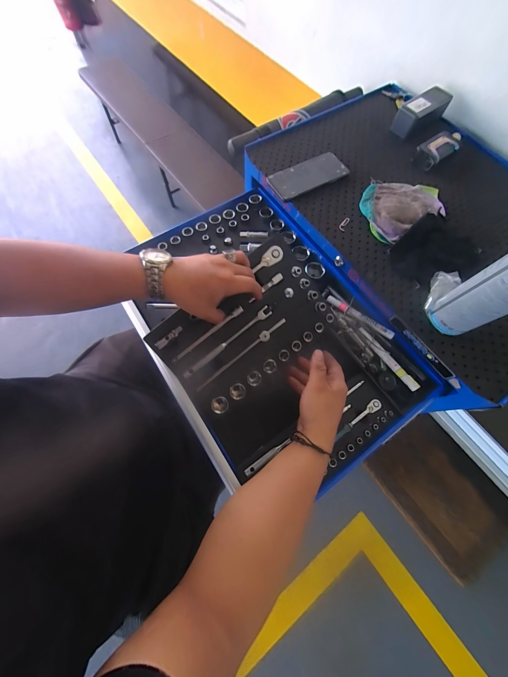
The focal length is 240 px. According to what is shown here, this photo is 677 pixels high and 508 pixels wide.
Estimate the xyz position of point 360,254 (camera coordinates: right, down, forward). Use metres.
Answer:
(0.195, -0.155, 0.449)

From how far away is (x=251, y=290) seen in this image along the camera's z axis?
14.29 inches

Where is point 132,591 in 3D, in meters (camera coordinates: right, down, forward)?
(-0.154, 0.320, 0.309)

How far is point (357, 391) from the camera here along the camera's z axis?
0.448 meters

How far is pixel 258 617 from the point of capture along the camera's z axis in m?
0.255

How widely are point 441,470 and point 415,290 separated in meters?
1.229

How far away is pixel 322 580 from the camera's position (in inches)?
39.54

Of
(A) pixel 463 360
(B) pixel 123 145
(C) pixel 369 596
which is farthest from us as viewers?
(B) pixel 123 145

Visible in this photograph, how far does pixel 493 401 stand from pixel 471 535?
1.170 metres

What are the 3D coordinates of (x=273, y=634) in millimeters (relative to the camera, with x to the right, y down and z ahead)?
(74, 1123, 924)

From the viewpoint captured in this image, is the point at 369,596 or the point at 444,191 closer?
the point at 444,191

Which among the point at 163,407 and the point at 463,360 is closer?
the point at 463,360

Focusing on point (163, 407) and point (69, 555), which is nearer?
point (69, 555)

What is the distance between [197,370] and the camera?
0.421m

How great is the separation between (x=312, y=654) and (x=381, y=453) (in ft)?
2.847

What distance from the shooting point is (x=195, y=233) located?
0.554 m

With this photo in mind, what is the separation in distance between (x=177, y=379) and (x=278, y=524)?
0.254m

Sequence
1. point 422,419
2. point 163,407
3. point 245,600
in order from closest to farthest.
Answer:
point 245,600 → point 163,407 → point 422,419

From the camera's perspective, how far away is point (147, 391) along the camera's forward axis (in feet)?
1.565

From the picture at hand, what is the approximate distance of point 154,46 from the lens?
1801mm

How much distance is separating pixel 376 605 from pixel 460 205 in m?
1.457

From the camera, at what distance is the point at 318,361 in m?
0.366

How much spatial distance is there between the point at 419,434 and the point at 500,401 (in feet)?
3.763
